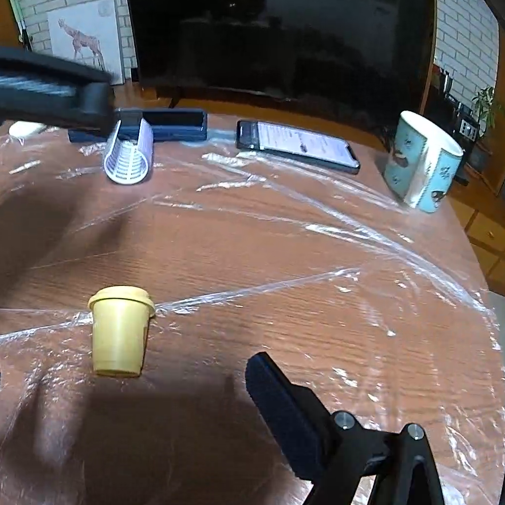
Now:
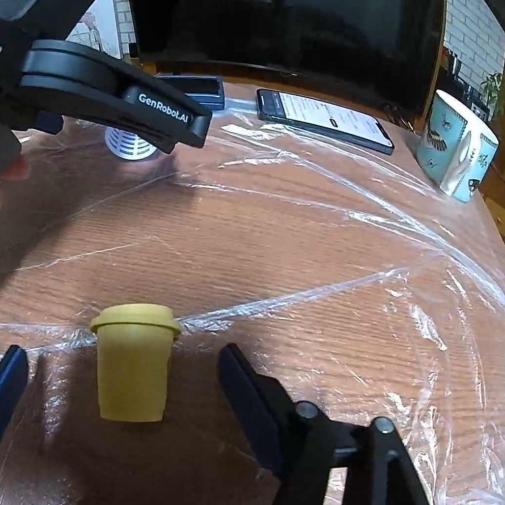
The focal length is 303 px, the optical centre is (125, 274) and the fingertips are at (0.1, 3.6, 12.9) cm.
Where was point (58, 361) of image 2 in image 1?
[62, 336]
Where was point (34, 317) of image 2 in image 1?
[43, 303]
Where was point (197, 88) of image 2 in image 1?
[183, 121]
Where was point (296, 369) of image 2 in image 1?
[249, 344]
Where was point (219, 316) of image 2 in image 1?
[187, 303]
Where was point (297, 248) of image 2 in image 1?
[255, 253]
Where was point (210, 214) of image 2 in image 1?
[185, 228]
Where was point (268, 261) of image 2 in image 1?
[230, 263]
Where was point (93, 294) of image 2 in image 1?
[90, 287]
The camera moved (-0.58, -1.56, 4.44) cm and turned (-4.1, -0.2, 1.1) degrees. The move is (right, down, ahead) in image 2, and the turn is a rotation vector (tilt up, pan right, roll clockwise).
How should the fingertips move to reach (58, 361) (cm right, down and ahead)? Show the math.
Match in image 1: (62, 336)
Lens distortion: small
With the camera's turn undone = (62, 336) rotated by (4.1, 0.2, -1.1) degrees = (65, 315)
Disparity in y = 315 − 361 = -46 px
Pixels from centre = 315 − 274 = 41 px
Depth = (focal length × move down − pixels from centre × move ahead) / disparity = (303 × (-1.56) − 41 × 4.44) / (-46) = (-472.68 − 182.04) / (-46) = -654.72 / (-46) = 14.2 cm
Right of the camera ≈ -3.3 cm
Down from the camera ≈ 4.3 cm
From the fingertips = (right, down, depth) − fingertips = (-3.3, 4.3, 14.2) − (0.1, 3.6, 12.9) = (-3.4, 0.7, 1.3) cm
If I closed now, would that point be between the fingertips? maybe
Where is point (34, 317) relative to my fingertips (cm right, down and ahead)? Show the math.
Match in image 1: (43, 303)
Lens distortion: small
With the camera's turn undone = (43, 303) rotated by (4.1, 0.2, -1.1) degrees = (45, 283)
Disparity in y = 283 − 317 = -34 px
Pixels from centre = 283 − 274 = 9 px
Depth = (focal length × move down − pixels from centre × move ahead) / disparity = (303 × (-1.56) − 9 × 4.44) / (-34) = (-472.68 − 39.96) / (-34) = -512.64 / (-34) = 15.1 cm
Right of the camera ≈ -4.7 cm
Down from the camera ≈ 2.2 cm
From the fingertips = (right, down, depth) − fingertips = (-4.7, 2.2, 15.1) − (0.1, 3.6, 12.9) = (-4.8, -1.4, 2.2) cm
If I closed now, would that point be between the fingertips? no
